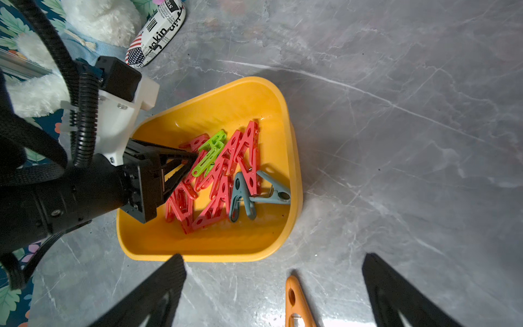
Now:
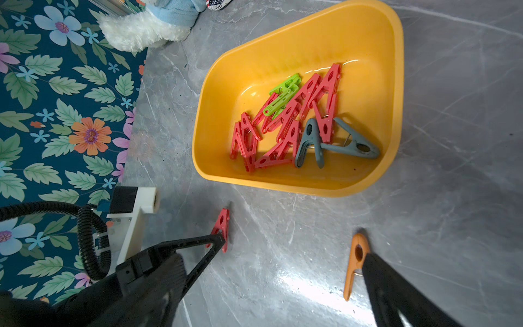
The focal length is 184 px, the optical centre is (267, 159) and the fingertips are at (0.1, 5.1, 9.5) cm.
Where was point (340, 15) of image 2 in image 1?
[242, 87]
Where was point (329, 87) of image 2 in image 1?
[249, 142]
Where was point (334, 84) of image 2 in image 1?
[253, 139]
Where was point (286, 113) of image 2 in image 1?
[216, 170]
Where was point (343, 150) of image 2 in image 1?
[268, 200]
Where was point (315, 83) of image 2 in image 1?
[238, 139]
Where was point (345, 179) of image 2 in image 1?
[276, 226]
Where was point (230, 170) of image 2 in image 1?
[168, 236]
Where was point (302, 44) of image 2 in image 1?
[218, 107]
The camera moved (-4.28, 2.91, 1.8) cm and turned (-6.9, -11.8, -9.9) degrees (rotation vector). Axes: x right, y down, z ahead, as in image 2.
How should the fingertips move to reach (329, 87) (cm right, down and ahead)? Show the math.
Match in image 1: (249, 142)
Lens distortion: small
Corrected for the turn = (249, 142) rotated by (6.9, 11.8, 9.9) degrees = (292, 120)
Shift in x = 292 - 329 = -37 px
Pixels from centre = 292 - 267 = 25 px
Depth = (focal length * move right - pixels from centre * move ahead) / shift = (184 * (-4.28) - 25 * 1.8) / (-37) = (-787.52 - 45) / (-37) = -832.52 / (-37) = 22.5 cm
Right of the camera ~ 7.5 cm
Down from the camera ~ -8.3 cm
From the fingertips = (right, down, depth) - fingertips = (7.5, -8.3, 22.5) - (0.1, 5.1, 9.5) = (7.4, -13.4, 13.0) cm
Would the fingertips close on that exact spot? no
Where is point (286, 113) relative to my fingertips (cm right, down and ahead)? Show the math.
Match in image 1: (216, 170)
Lens distortion: small
Corrected for the turn = (216, 170) rotated by (6.9, 11.8, 9.9) degrees = (256, 142)
Shift in x = 256 - 286 = -30 px
Pixels from centre = 256 - 267 = -11 px
Depth = (focal length * move right - pixels from centre * move ahead) / shift = (184 * (-4.28) - (-11) * 1.8) / (-30) = (-787.52 - (-19.8)) / (-30) = -767.72 / (-30) = 25.6 cm
Right of the camera ~ 2.6 cm
Down from the camera ~ -6.0 cm
From the fingertips = (right, down, depth) - fingertips = (2.6, -6.0, 25.6) - (0.1, 5.1, 9.5) = (2.5, -11.1, 16.1) cm
Would the fingertips close on that exact spot? no
